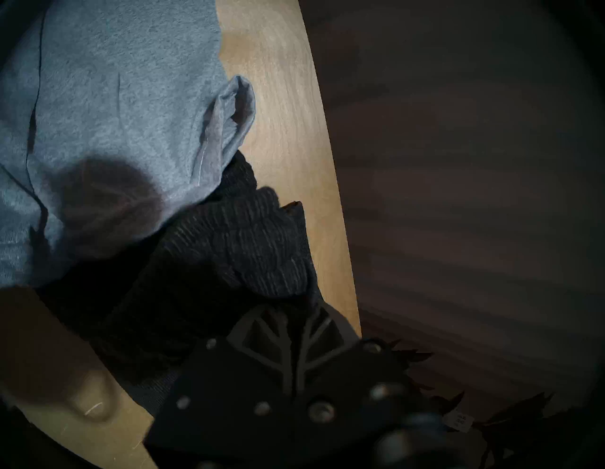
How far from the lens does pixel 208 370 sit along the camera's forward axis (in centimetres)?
6.4

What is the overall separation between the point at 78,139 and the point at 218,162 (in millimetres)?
72

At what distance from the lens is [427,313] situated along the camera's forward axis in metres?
0.941

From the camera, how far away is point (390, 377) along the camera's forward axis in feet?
0.198

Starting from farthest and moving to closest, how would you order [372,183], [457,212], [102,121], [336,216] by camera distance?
[372,183] > [457,212] > [336,216] > [102,121]

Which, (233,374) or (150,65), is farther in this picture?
(150,65)

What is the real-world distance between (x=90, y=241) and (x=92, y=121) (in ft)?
0.187

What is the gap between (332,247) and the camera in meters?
0.306

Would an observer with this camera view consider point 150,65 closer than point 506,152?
Yes

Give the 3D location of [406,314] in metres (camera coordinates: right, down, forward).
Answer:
(0.505, 0.379, 1.032)

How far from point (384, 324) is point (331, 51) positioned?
48.44 inches

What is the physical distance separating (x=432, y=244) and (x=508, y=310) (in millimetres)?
362

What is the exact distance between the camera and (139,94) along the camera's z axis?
108 millimetres

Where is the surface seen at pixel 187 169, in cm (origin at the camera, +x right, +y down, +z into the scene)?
(-6.6, -3.8, 13.3)

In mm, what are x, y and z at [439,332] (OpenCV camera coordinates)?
(628, 441, 946)

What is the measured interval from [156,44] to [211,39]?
0.043m

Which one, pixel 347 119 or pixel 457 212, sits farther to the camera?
pixel 347 119

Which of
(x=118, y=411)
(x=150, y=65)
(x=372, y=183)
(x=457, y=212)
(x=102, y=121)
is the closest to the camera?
(x=102, y=121)

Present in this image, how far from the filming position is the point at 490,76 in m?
0.442

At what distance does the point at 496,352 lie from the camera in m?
0.778

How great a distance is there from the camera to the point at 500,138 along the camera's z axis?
496 mm

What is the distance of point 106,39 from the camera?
0.287ft

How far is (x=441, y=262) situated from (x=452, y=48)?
66.5 centimetres
